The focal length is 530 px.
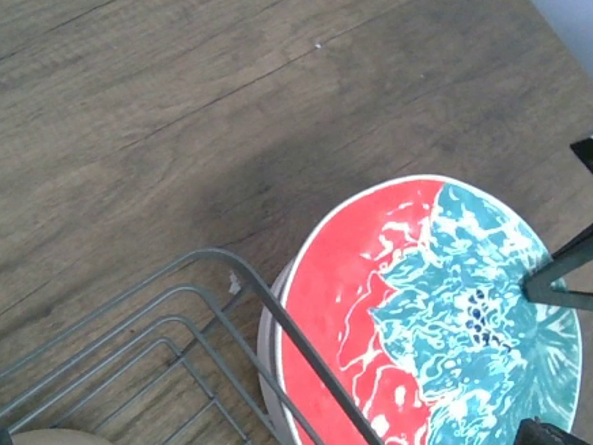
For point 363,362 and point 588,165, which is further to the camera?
point 588,165

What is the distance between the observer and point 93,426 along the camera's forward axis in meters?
0.28

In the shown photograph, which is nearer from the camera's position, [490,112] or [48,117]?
[48,117]

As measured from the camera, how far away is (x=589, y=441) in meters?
0.43

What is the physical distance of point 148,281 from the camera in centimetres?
30.3

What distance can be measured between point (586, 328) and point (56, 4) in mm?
498

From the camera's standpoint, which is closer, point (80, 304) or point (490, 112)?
point (80, 304)

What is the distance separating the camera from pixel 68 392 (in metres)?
0.28

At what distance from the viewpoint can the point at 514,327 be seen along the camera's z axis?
1.181ft

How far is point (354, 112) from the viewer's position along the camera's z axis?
0.45 meters

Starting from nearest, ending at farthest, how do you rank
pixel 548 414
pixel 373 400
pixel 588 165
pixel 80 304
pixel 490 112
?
pixel 80 304
pixel 373 400
pixel 548 414
pixel 588 165
pixel 490 112

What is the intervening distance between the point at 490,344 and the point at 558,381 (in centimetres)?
5.1

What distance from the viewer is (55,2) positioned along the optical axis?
0.37 metres

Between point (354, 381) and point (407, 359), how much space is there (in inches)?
1.58

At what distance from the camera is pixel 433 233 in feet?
1.16

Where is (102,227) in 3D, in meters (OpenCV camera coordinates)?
(-0.120, 0.003, 0.324)

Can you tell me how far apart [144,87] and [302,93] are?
0.13m

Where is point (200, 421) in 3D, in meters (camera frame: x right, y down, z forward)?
(-0.057, 0.118, 0.306)

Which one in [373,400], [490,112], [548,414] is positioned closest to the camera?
[373,400]

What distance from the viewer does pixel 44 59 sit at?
0.35 meters

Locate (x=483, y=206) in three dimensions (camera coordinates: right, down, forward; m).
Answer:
(0.121, -0.010, 0.357)

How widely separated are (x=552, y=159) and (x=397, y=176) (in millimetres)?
195

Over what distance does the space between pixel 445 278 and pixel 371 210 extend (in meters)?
0.07
